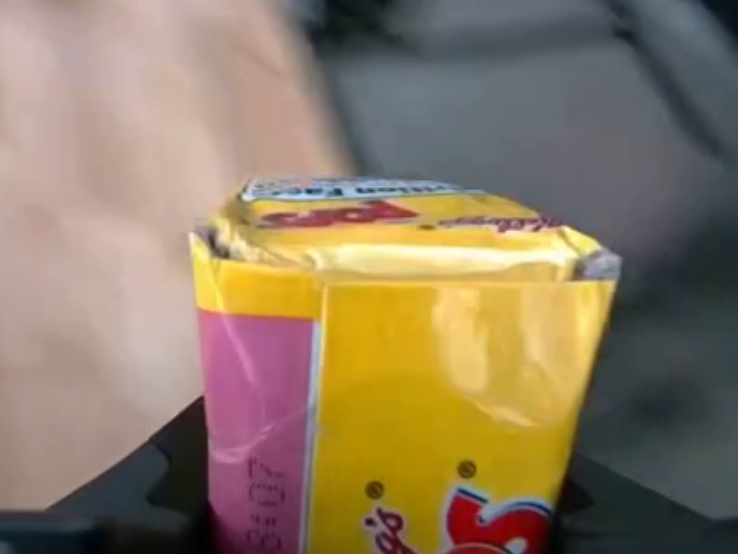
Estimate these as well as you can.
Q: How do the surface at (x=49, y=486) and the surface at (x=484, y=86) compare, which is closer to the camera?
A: surface at (x=49, y=486)
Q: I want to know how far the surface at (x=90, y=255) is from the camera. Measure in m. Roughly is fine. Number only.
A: 0.43
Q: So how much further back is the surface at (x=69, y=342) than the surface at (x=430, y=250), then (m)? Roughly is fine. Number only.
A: 0.34
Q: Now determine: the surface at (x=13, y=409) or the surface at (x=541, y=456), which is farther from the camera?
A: surface at (x=13, y=409)
